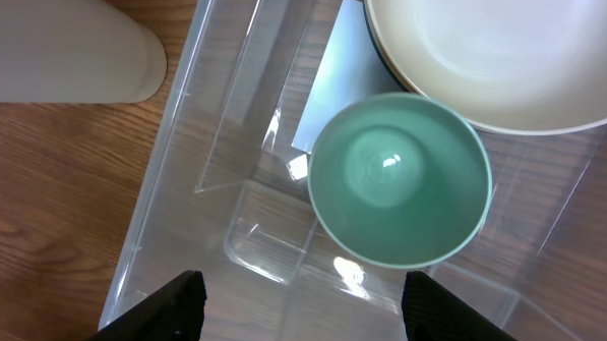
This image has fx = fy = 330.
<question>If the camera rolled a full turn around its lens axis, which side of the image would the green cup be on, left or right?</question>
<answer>right</answer>
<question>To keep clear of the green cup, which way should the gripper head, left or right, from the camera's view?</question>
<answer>left</answer>
